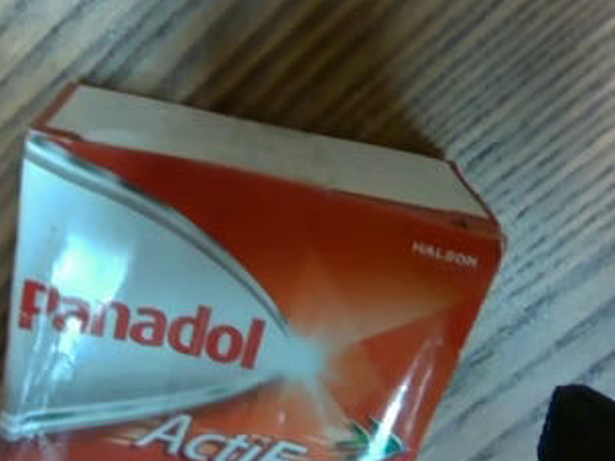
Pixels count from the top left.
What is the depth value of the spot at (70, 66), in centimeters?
approximately 11.2 centimeters

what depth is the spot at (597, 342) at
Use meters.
approximately 0.143 meters

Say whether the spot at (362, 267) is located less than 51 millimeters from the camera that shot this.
no

